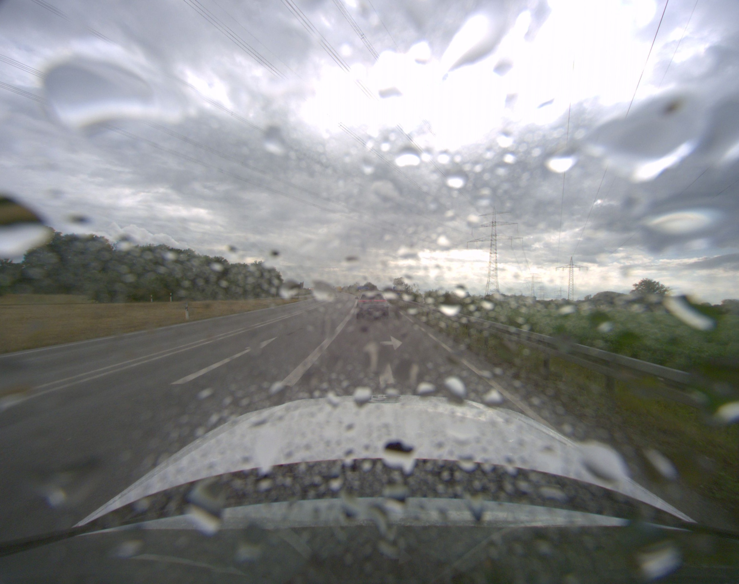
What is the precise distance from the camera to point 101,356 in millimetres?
7026

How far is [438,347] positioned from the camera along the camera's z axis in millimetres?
7260

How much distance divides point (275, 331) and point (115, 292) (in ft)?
178

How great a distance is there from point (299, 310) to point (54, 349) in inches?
591

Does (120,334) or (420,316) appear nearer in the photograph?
(120,334)

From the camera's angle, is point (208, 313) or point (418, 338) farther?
point (208, 313)

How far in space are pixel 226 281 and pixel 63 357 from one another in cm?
6970

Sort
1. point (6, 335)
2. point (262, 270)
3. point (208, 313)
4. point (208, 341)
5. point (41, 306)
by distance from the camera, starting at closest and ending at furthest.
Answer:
point (208, 341)
point (6, 335)
point (208, 313)
point (41, 306)
point (262, 270)

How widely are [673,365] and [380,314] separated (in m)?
19.1

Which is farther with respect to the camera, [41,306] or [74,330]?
[41,306]

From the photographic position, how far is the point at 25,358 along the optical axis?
22.5 ft

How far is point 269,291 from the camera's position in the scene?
241 ft

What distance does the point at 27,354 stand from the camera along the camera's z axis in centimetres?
709

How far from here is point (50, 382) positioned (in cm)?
483

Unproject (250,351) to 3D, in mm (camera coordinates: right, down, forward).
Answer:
(-3264, 1584, 7246)

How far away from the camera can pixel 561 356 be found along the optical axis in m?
4.40

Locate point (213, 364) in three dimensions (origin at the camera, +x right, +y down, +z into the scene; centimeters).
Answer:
(-344, 156, 592)

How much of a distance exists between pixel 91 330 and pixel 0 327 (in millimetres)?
4892

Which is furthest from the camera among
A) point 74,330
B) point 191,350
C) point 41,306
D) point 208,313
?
point 41,306

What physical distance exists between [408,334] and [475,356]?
11.2ft

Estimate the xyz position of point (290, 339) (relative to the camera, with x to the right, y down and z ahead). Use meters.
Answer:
(-2.72, 1.55, 8.89)

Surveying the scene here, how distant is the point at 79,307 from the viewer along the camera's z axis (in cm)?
2446

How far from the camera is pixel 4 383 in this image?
4807 mm
